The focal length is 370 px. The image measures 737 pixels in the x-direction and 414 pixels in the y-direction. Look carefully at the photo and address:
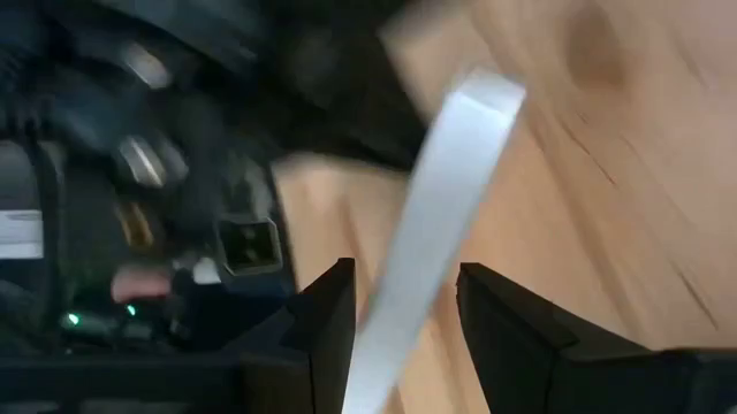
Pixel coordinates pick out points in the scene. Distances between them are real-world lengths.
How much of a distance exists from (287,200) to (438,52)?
0.589 ft

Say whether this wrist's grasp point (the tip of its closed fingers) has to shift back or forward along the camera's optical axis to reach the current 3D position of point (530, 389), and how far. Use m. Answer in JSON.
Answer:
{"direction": "back", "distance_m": 0.044}

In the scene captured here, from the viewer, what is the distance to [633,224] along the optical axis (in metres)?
0.115

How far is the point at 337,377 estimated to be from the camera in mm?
80

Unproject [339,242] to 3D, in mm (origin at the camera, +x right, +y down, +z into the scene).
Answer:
(-24, 23, 248)

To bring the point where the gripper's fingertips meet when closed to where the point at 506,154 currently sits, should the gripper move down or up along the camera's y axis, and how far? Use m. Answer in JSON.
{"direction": "up", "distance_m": 0.040}

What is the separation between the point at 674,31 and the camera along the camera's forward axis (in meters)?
0.106

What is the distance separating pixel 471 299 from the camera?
0.091m

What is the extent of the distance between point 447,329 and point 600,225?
84 millimetres

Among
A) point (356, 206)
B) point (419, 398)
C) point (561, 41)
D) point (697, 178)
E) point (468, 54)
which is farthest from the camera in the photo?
point (356, 206)

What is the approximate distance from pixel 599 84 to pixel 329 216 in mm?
177

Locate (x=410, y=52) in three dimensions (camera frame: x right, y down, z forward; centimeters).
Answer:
(1.8, -8.0, 19.1)

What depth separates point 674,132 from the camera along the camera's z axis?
107mm

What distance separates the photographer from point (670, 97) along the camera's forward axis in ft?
0.351

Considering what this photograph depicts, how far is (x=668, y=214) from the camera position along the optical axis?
0.108 meters

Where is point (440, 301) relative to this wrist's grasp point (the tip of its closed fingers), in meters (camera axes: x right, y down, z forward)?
(0.021, 0.027, 0.070)

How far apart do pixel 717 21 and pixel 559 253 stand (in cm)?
7.9

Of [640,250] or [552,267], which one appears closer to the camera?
[640,250]

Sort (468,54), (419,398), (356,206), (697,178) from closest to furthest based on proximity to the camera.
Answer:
1. (697,178)
2. (468,54)
3. (419,398)
4. (356,206)

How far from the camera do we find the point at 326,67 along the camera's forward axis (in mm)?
100

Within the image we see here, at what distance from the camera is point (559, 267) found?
134 mm

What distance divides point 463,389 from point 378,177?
0.116 meters

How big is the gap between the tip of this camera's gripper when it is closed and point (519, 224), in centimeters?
5.9

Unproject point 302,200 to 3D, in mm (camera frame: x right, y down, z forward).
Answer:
(-56, -5, 288)

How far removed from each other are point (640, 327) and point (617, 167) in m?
0.050
